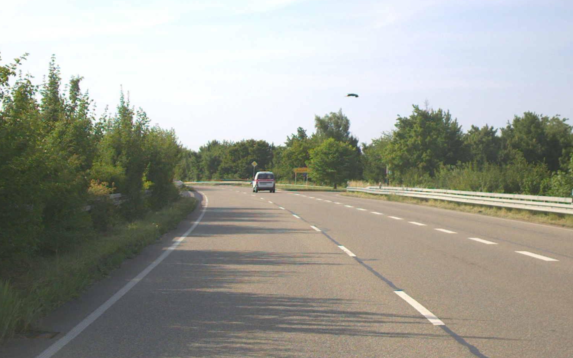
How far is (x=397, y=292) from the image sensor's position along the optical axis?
17.9 m

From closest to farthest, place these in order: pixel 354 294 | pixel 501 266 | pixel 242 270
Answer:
pixel 354 294 < pixel 242 270 < pixel 501 266

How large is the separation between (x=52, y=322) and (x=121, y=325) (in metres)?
0.71

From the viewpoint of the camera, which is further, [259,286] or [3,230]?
[259,286]

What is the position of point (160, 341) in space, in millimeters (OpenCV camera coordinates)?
(-1189, 1518, 12373)

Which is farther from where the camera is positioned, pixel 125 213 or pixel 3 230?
pixel 125 213

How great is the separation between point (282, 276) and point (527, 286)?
375 cm

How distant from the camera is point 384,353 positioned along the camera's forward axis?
1159 cm

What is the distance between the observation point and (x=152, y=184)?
40.8 meters

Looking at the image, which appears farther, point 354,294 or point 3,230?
point 354,294

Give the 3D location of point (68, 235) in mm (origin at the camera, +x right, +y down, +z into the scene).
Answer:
(-3419, 878, 20603)

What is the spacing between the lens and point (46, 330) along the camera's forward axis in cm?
1266

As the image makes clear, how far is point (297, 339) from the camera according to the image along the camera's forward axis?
41.3 feet

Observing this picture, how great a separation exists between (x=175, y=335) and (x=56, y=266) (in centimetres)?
619

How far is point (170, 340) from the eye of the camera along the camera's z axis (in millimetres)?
12400

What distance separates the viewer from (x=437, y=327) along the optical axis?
13.6 metres

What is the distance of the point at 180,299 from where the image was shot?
1653 cm

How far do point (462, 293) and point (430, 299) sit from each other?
3.25 feet

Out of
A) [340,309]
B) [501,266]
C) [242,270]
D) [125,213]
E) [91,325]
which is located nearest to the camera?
[91,325]

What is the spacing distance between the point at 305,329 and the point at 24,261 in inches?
219

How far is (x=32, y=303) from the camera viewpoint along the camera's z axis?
1381cm

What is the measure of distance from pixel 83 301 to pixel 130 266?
19.7 feet

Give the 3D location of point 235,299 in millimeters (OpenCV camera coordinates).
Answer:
(-647, 1521, 16671)
